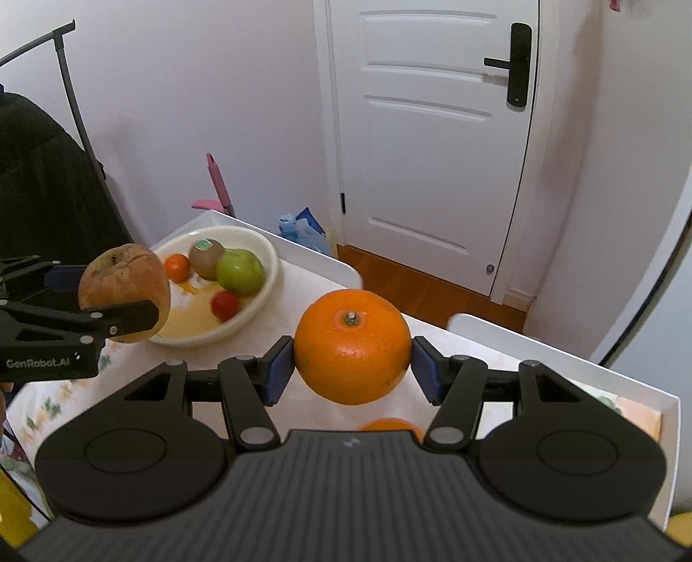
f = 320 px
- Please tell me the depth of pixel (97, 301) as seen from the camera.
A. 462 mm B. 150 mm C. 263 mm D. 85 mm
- B
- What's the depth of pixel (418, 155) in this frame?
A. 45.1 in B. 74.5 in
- A
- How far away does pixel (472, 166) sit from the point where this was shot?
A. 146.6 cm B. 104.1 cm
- B
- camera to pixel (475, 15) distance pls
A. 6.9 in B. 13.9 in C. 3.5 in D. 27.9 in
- D
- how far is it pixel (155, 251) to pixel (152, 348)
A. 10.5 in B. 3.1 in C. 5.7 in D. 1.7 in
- C
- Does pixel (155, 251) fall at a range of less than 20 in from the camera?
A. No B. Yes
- B
